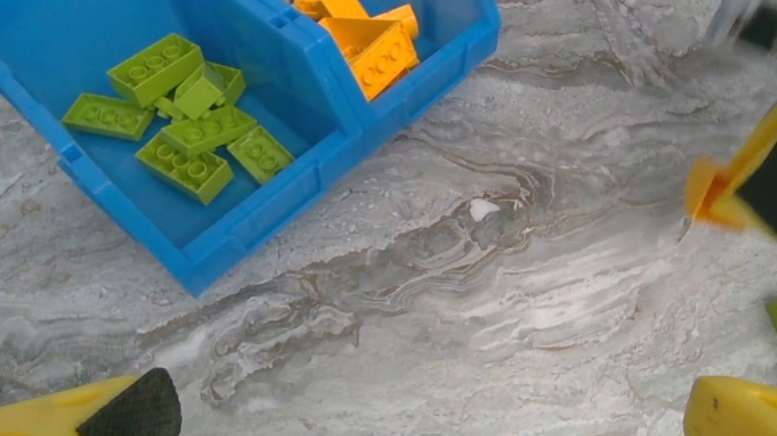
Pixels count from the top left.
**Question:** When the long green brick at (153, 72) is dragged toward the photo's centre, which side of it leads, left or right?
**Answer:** Right

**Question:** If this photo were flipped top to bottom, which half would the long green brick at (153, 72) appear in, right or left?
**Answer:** Left

